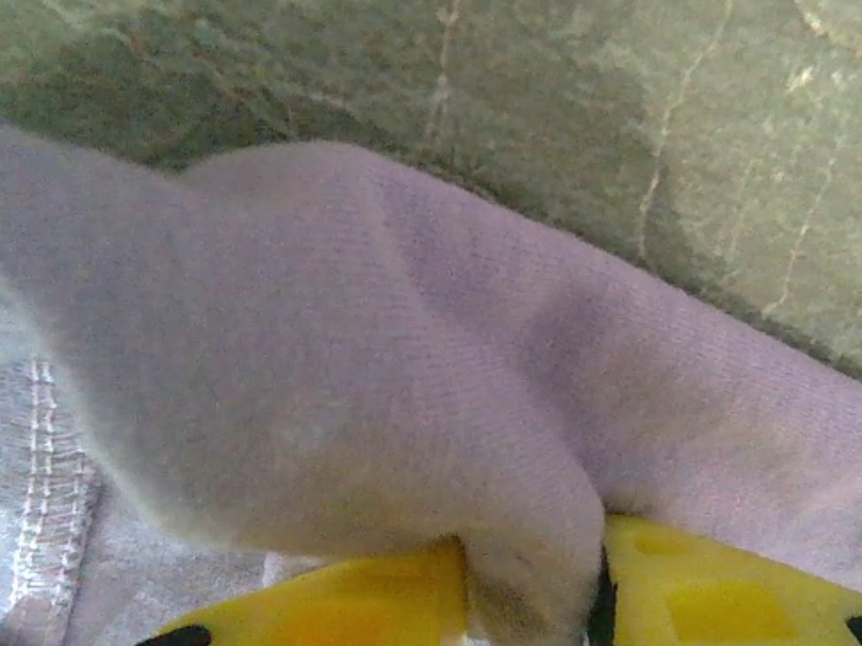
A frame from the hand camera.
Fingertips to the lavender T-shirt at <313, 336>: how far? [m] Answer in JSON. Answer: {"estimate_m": 0.046}
